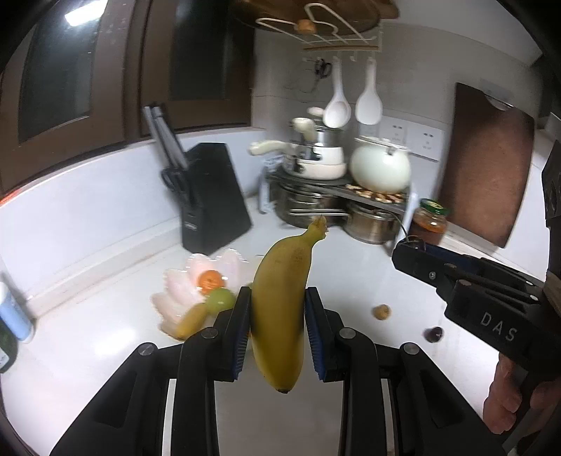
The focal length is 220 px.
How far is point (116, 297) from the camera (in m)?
0.322
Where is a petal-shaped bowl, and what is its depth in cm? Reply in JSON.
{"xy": [182, 291], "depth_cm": 31.4}
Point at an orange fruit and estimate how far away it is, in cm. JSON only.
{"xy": [210, 279], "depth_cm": 32.7}
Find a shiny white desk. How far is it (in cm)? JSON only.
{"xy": [350, 280], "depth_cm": 40.6}
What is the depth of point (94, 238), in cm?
32.3
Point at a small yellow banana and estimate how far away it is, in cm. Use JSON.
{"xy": [191, 320], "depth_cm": 26.2}
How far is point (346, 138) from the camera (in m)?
0.592
